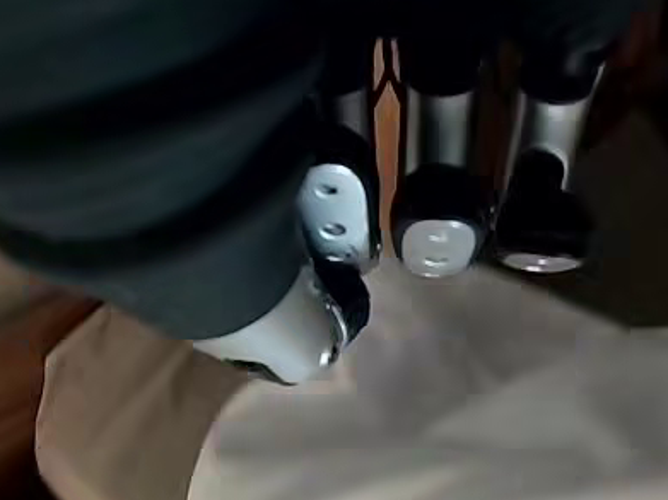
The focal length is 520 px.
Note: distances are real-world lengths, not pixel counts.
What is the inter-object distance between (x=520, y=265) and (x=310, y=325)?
0.052 meters

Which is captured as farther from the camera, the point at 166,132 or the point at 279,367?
the point at 279,367

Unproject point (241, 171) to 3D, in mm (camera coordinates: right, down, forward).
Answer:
(-11, -9, 67)

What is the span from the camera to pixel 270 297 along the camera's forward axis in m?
0.085

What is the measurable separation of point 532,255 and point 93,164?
0.087 m

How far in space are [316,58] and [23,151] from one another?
3.3cm

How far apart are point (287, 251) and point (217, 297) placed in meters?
0.013

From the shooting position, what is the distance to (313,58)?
0.065 meters

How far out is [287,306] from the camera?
0.090m

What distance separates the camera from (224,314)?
0.083 meters

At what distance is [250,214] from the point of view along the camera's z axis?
69 mm

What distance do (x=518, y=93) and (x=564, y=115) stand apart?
1.0cm

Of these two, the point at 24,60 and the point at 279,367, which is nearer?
the point at 24,60

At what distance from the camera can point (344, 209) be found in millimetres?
104

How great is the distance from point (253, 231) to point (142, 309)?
22 millimetres

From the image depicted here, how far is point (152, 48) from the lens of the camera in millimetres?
54

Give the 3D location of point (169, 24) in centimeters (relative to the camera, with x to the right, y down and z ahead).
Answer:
(-1.5, -2.0, 5.4)

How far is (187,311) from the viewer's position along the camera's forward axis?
8.0cm

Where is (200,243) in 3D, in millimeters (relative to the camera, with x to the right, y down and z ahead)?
(-17, -1, 68)

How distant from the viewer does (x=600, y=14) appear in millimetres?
83

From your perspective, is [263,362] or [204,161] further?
[263,362]
